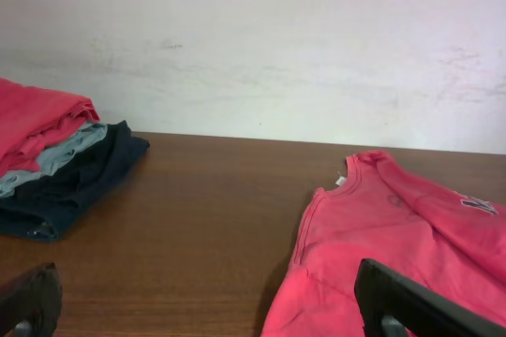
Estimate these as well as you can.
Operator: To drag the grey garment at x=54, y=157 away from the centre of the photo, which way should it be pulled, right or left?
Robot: Left.
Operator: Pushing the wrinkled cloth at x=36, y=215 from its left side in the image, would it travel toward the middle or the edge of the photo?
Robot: The middle.
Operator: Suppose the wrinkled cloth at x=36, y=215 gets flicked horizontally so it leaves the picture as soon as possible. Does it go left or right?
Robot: Left.
